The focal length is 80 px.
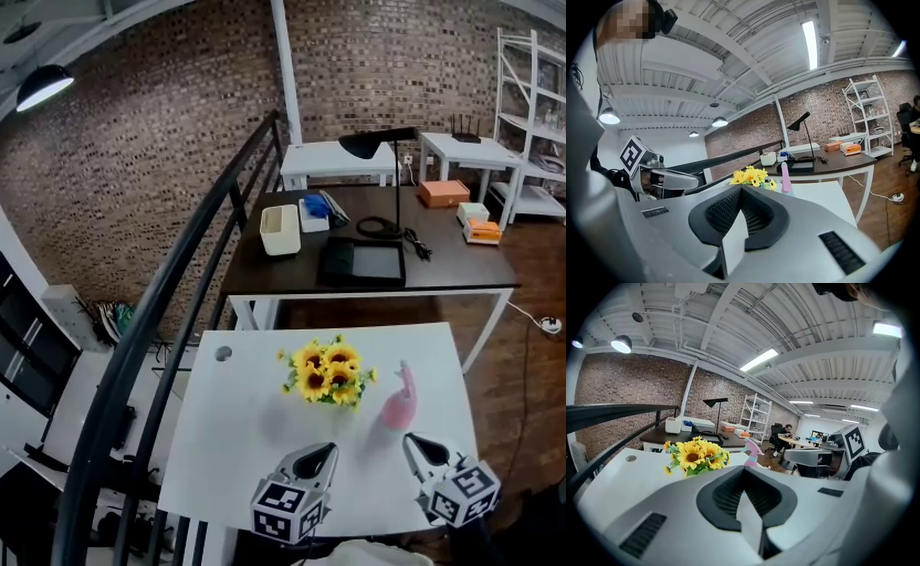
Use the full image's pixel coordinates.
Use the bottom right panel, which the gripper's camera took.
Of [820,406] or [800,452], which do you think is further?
[820,406]

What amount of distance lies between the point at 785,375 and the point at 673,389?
411.7 centimetres

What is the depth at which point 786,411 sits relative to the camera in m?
5.107

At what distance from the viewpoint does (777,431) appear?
9.250 feet

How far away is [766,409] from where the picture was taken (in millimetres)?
4178

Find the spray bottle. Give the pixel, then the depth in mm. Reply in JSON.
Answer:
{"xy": [753, 451], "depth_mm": 316}

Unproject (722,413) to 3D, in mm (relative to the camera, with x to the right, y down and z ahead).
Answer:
(-807, -426, 3162)

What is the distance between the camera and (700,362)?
2311 mm

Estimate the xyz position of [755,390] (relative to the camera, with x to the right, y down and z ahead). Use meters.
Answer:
(0.570, -1.629, 3.845)

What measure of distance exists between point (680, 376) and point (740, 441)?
9.491 ft

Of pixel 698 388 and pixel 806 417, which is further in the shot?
pixel 806 417

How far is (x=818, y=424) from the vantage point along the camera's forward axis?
14.367ft

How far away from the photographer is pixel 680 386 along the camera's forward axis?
2197 mm

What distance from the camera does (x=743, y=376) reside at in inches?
121.67

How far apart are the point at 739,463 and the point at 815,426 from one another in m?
6.157

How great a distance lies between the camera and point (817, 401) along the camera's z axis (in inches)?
139.95

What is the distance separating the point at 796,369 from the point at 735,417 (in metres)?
2.990

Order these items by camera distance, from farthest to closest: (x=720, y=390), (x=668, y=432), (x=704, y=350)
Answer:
(x=720, y=390), (x=704, y=350), (x=668, y=432)
